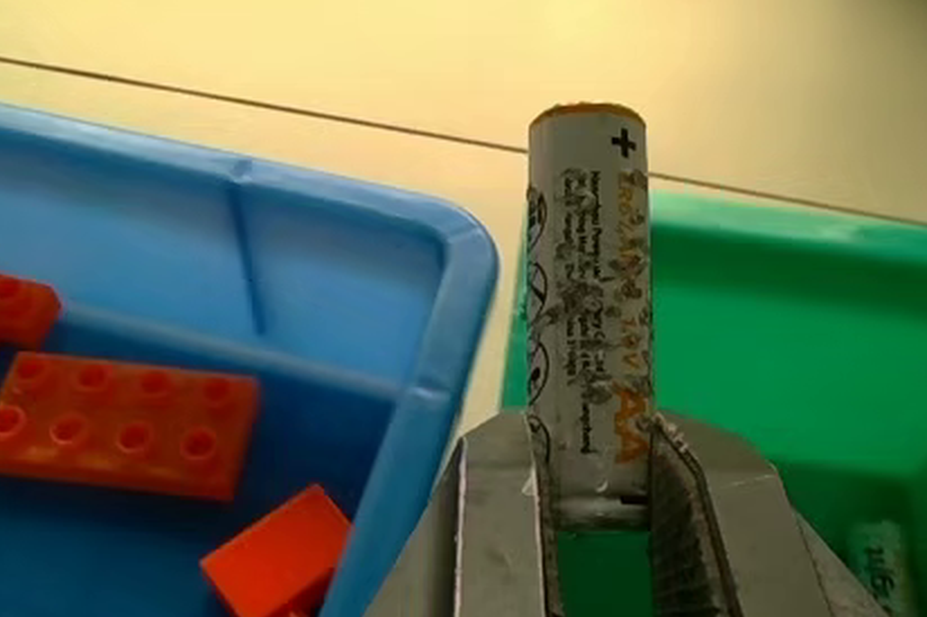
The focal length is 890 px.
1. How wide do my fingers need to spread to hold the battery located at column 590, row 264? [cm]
1.5cm.
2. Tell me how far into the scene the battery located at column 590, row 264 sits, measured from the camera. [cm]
10.5cm.
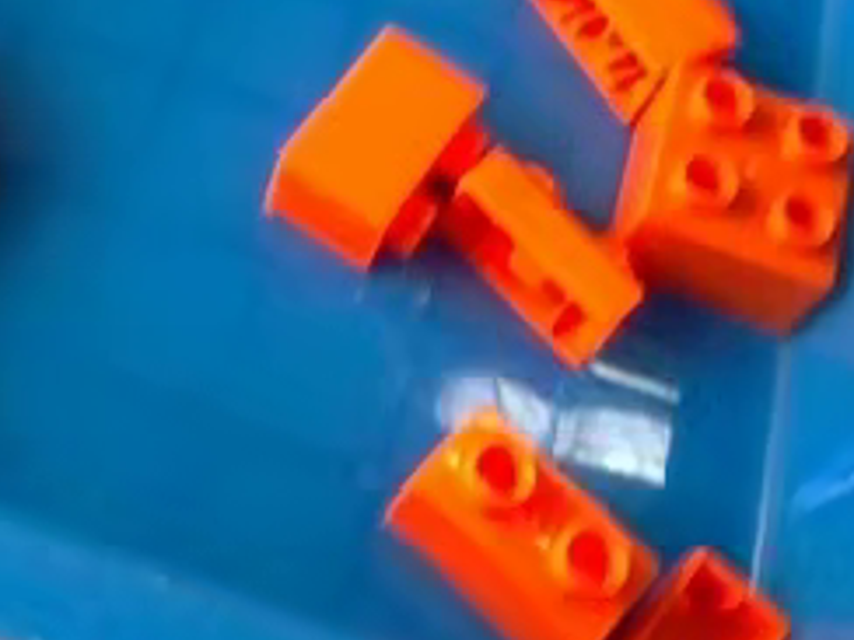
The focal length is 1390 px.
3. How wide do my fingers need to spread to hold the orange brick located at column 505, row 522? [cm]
1.9cm.
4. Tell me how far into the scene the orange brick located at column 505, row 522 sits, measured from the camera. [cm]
16.5cm.
